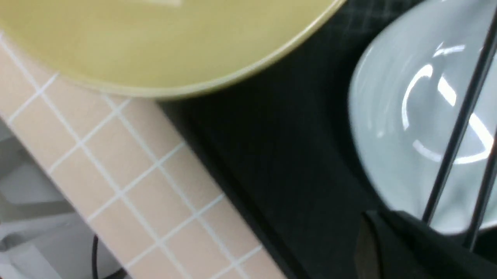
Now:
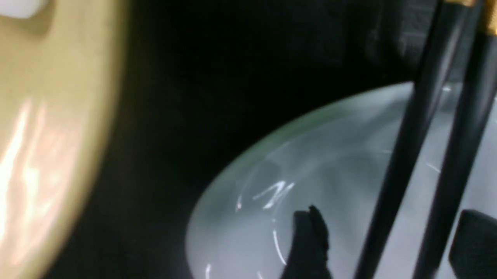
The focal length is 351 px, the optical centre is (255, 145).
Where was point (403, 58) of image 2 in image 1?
out of view
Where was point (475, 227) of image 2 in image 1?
on the gripper
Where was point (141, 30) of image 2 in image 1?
out of view
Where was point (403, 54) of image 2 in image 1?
out of view
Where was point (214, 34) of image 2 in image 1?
out of view
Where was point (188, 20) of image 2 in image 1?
out of view
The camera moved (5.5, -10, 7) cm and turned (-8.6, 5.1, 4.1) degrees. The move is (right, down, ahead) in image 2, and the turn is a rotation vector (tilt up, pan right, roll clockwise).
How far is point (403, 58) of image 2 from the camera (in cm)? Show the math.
Match in image 1: out of view, so can't triangulate
Depth ≈ 12.6 cm
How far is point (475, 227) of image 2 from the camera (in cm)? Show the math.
Match in image 1: it moves with the camera, so can't triangulate
Depth ≈ 10.2 cm
